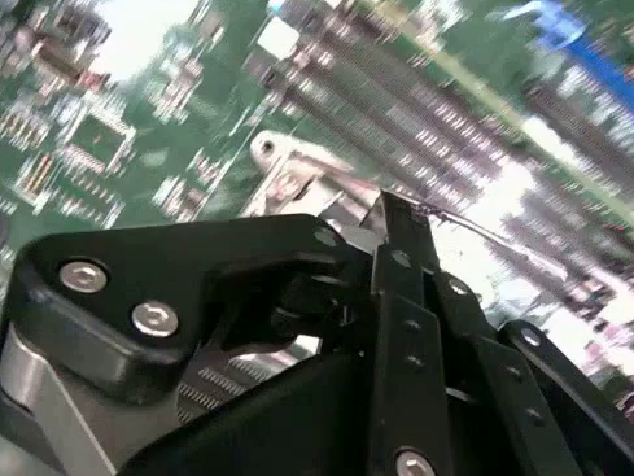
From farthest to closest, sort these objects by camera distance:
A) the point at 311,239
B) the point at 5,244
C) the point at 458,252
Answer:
the point at 5,244
the point at 458,252
the point at 311,239

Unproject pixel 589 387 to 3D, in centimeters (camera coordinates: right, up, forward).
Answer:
(5.7, -3.1, 10.2)

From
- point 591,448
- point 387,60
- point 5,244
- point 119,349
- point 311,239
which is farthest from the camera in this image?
point 5,244

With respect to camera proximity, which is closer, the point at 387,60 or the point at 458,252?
the point at 387,60

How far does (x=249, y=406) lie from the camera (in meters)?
0.071

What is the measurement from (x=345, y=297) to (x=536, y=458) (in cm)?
5.1

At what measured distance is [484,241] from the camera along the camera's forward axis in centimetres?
17.2

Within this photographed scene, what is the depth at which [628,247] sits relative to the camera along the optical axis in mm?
165

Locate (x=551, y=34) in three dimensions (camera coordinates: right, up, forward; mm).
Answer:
(65, 56, 139)

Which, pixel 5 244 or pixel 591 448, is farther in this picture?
pixel 5 244

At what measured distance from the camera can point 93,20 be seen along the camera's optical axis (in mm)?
157

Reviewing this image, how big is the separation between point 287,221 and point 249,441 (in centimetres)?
5.7

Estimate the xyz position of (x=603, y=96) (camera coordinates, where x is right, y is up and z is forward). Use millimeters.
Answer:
(83, 41, 144)

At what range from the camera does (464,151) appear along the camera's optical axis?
0.517 ft

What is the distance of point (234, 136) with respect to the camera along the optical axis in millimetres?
168

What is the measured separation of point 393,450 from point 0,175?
7.04 inches

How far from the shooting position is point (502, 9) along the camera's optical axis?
0.452 feet

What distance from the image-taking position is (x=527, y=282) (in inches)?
6.97

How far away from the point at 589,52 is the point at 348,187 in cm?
8.1

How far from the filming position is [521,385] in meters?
0.088

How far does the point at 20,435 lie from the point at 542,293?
6.31 inches

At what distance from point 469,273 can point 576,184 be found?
0.149 feet

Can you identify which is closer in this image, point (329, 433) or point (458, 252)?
point (329, 433)
